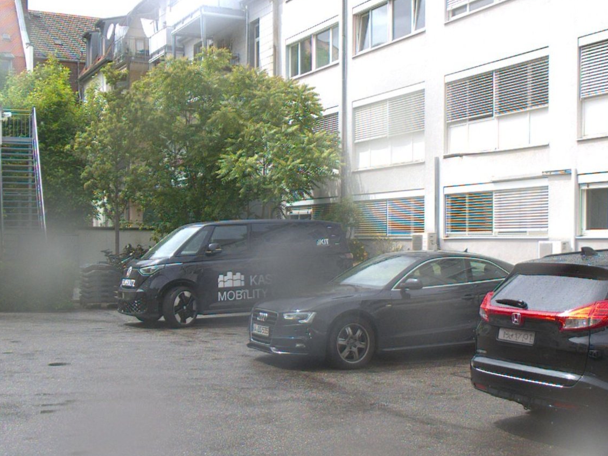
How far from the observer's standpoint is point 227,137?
28469 mm

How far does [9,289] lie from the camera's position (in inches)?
727

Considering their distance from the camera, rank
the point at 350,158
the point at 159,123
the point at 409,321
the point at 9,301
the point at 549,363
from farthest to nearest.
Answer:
1. the point at 350,158
2. the point at 159,123
3. the point at 9,301
4. the point at 409,321
5. the point at 549,363

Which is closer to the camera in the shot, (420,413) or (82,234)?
(420,413)

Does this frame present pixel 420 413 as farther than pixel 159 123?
No

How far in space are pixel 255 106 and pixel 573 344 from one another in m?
23.1

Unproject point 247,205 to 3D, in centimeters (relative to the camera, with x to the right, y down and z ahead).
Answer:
(-210, -78, 3214)

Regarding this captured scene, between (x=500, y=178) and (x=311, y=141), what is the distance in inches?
282

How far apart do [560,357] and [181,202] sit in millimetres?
23011

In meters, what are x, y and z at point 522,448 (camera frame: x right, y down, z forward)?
(1.68, 1.62, 6.71)

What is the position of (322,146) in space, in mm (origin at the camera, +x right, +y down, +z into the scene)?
(594, -2512, 28272)

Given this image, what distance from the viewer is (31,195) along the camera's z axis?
26268 mm

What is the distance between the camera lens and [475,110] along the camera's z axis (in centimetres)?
2433

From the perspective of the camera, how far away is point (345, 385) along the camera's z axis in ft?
31.4

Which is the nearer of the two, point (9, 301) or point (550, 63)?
point (9, 301)

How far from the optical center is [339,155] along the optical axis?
2791 cm

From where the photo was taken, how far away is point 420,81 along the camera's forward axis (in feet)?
87.5

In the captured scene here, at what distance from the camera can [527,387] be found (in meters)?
6.90

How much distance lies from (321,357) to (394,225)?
17961 mm

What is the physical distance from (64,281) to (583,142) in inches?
482

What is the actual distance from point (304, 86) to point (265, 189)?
358 cm

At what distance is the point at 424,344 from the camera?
11.0 m

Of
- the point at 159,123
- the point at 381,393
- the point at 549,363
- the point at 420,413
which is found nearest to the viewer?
the point at 549,363
